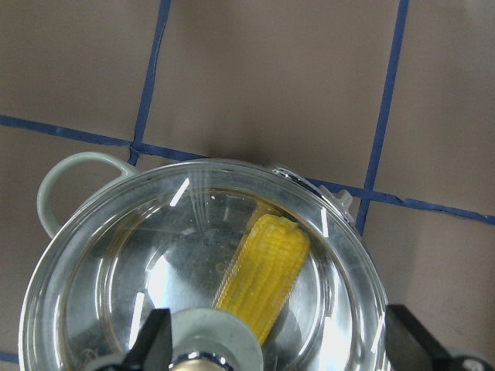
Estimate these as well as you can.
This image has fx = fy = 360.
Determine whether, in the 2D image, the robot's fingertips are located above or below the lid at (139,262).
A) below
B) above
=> A) below
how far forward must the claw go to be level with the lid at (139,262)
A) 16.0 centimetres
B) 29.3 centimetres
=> A) 16.0 centimetres
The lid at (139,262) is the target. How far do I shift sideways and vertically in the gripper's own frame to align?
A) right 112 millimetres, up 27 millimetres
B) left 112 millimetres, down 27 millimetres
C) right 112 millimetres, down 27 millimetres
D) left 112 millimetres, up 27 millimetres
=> B) left 112 millimetres, down 27 millimetres
